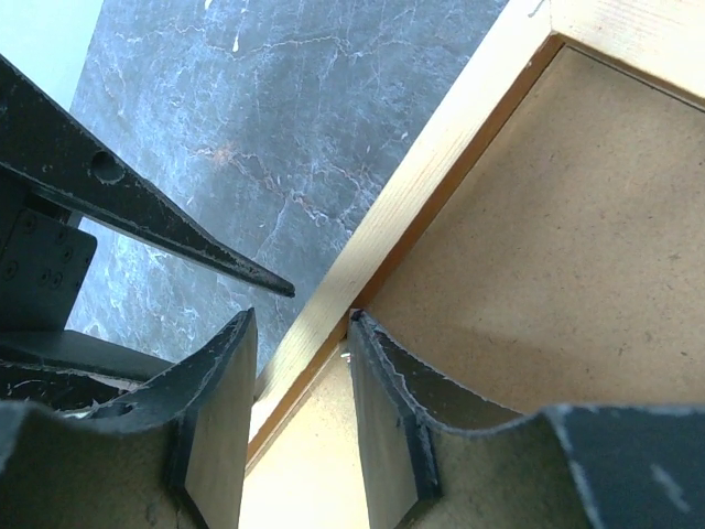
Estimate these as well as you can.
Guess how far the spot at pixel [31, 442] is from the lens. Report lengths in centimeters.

Somewhere near 3.2 cm.

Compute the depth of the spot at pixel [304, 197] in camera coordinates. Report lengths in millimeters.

Roughly 195 mm from the viewpoint.

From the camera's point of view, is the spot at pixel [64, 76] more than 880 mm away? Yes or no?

no

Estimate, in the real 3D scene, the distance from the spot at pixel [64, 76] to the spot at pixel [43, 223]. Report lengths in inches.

Around 17.7 in, point to point.

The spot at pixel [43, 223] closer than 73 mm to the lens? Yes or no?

no

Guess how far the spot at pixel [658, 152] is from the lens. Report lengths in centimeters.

Close to 10.5 cm.

